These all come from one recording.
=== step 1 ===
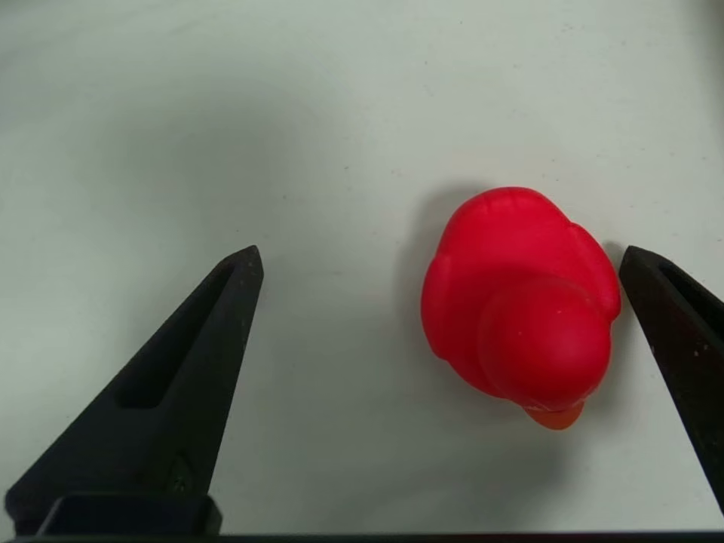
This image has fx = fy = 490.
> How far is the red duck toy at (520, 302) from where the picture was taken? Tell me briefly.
9.3 centimeters from the camera.
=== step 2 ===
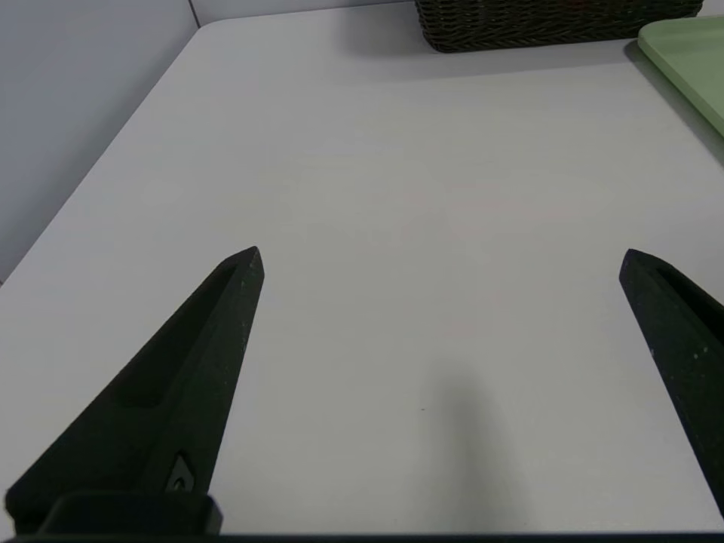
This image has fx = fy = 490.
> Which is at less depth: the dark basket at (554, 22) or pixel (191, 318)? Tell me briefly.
I'd say pixel (191, 318).
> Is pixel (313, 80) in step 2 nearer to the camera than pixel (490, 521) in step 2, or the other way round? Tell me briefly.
Should be pixel (490, 521) in step 2.
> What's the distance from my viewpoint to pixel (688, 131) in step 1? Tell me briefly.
Roughly 12.5 centimeters from the viewpoint.
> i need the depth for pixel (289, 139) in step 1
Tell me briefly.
Its depth is about 14.2 centimeters.
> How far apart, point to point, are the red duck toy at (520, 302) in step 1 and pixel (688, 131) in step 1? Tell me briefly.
Estimated: 7.9 centimeters.
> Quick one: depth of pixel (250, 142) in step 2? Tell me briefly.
Pixel (250, 142) in step 2 sits about 36.8 centimeters away.
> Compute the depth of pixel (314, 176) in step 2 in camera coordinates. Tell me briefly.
Pixel (314, 176) in step 2 sits about 32.5 centimeters away.
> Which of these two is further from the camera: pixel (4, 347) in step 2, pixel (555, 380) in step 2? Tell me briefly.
Probably pixel (4, 347) in step 2.
